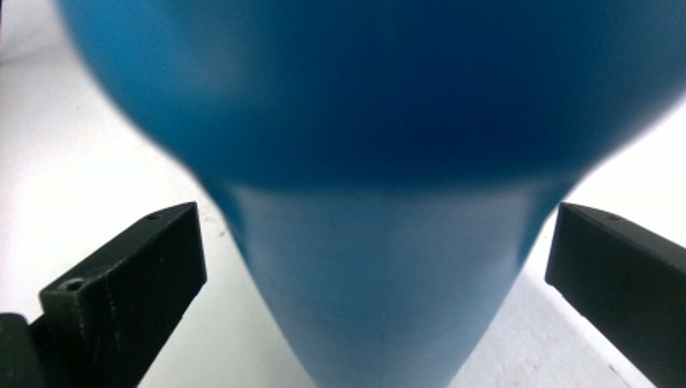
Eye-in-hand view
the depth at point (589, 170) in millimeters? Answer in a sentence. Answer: The depth is 190 millimeters.
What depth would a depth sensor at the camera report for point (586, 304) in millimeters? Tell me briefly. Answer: About 84 millimeters from the camera.
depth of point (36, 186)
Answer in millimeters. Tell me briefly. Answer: Close to 227 millimeters.
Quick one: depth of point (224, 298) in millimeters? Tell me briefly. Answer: Maybe 173 millimeters.
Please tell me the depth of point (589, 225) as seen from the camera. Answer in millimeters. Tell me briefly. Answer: Close to 82 millimeters.
